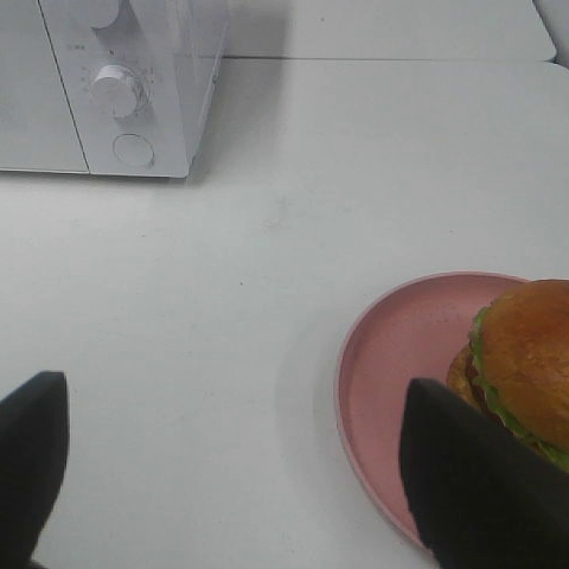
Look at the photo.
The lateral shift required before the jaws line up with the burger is 6.1 inches right.
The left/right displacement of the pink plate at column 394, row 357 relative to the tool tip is 4.3 inches right.
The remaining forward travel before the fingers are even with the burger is 5.8 inches.
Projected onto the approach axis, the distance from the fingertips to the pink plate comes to 9.8 inches.
